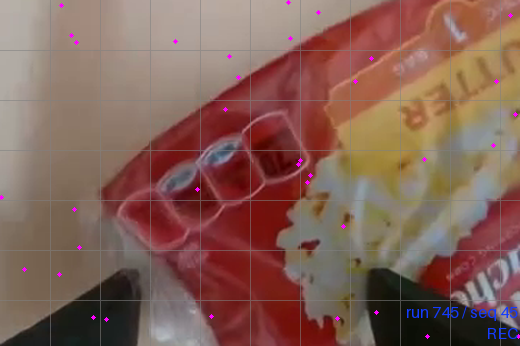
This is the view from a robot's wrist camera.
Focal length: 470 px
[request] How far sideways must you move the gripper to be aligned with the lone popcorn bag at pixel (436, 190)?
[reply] Right 3.8 cm
